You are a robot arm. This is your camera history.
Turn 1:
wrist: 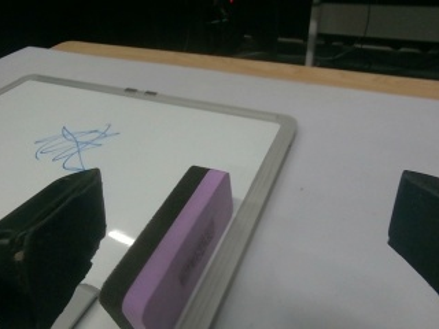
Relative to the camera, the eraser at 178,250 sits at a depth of 0.174 meters.
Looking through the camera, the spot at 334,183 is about 0.270 meters away.
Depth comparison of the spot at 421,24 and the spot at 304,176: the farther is the spot at 421,24.
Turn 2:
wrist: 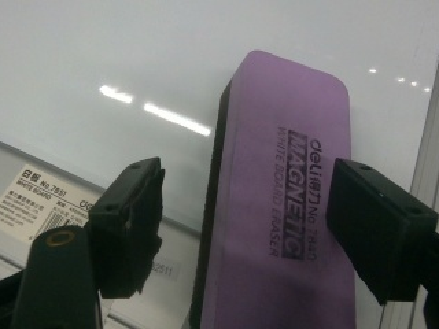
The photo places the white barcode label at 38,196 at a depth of 0.137 meters.
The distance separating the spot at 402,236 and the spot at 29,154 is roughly 0.166 meters.
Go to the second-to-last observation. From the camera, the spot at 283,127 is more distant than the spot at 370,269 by 0.118 meters.
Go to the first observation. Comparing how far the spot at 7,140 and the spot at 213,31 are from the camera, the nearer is the spot at 7,140.
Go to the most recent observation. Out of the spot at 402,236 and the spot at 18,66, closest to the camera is the spot at 402,236.
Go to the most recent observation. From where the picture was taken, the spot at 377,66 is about 0.167 meters away.
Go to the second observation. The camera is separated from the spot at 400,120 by 0.156 meters.
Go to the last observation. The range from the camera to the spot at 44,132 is 0.158 meters.
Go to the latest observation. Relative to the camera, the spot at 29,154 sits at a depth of 0.154 meters.
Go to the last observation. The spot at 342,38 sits 0.175 meters from the camera.
